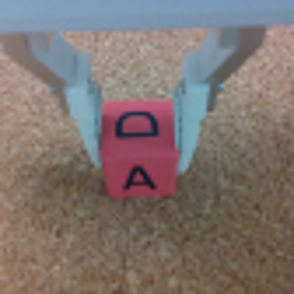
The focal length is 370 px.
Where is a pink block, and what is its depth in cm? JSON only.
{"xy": [141, 155], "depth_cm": 16.6}
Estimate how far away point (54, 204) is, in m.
0.19
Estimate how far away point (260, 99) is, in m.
0.23
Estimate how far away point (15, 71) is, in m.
0.25
